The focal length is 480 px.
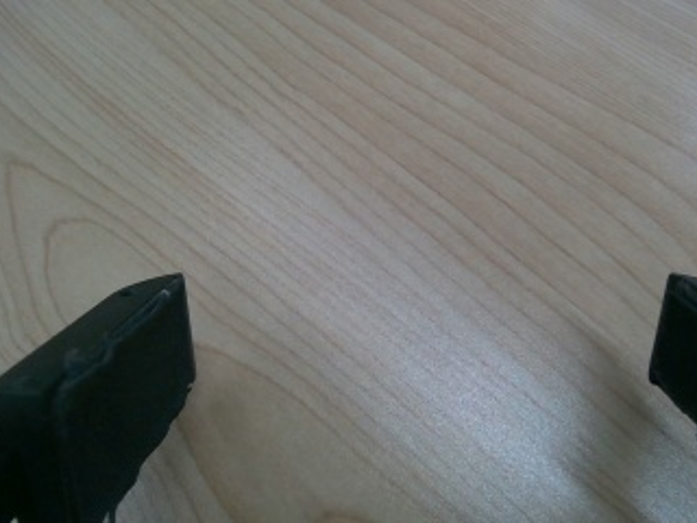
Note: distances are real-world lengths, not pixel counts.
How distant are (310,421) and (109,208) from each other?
0.08m

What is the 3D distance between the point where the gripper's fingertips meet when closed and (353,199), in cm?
3.1

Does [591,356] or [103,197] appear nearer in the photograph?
[591,356]

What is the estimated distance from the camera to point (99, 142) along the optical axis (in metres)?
0.14

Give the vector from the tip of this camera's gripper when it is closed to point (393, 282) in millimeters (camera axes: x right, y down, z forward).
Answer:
(-5, -1, 4)

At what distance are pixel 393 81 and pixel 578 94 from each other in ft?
0.19

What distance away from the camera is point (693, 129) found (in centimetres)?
13.2

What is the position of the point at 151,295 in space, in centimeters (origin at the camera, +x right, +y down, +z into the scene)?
(-3.1, 0.5, 7.8)

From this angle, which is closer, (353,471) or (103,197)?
(353,471)

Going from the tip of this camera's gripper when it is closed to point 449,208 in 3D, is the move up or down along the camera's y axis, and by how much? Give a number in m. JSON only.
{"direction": "up", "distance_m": 0.021}

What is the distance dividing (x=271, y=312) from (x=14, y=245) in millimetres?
71

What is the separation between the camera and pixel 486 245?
0.12 meters

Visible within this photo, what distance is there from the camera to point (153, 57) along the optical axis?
0.520 feet

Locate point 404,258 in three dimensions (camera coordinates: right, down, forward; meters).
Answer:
(0.014, -0.001, 0.118)

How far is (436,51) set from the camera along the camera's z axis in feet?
0.50

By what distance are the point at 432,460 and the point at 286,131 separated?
97 millimetres

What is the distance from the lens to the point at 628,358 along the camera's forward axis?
10.2 centimetres

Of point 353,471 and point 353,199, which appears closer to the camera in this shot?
point 353,471

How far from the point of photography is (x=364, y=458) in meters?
0.10

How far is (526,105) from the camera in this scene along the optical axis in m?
0.14

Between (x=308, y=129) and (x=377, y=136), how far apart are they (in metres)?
0.02

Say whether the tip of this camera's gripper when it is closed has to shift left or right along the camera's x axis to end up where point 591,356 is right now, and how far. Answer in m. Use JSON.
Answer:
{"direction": "right", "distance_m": 0.039}

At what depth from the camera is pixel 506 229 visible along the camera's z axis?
0.393 feet

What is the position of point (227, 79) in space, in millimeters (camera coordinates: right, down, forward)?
(-38, -57, 152)
